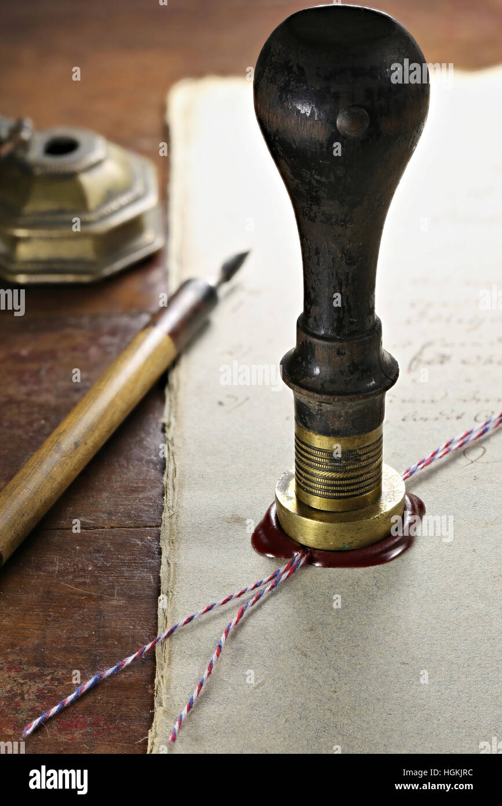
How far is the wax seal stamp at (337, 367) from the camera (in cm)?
39.4
